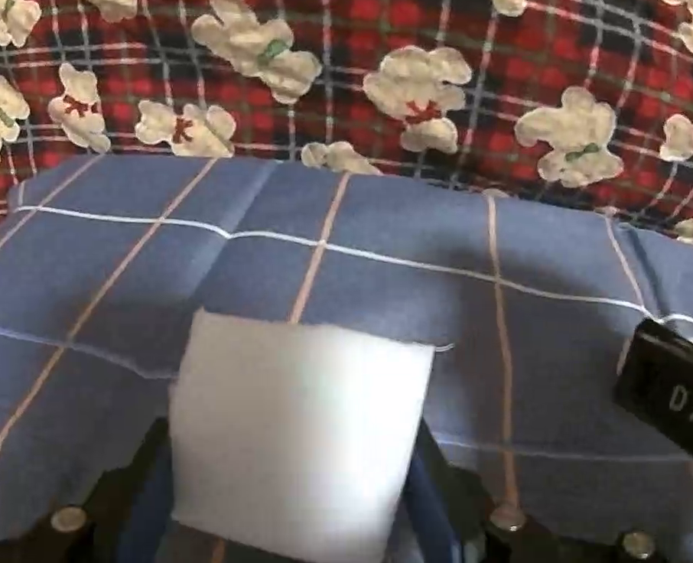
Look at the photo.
Let me know the depth of the spot at pixel <428, 497>. (in mm)
=> 89
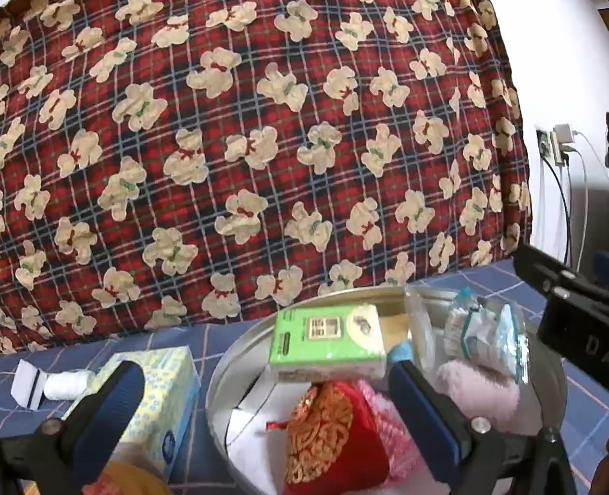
Let me know the depth of the spot at pixel <263, 36>. (in mm)
=> 337
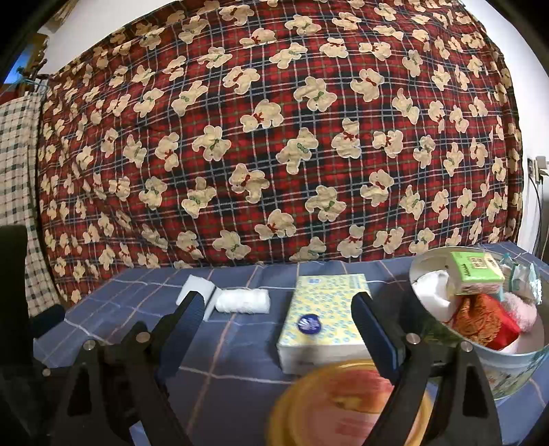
Let me know the depth of the spot at pixel <269, 308>. (in mm)
=> 290
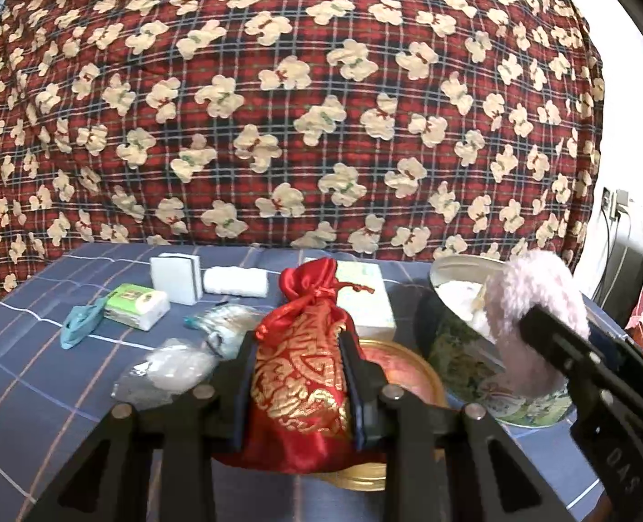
Let me know the depth of the spot at pixel <412, 327>. (in mm)
=> 306
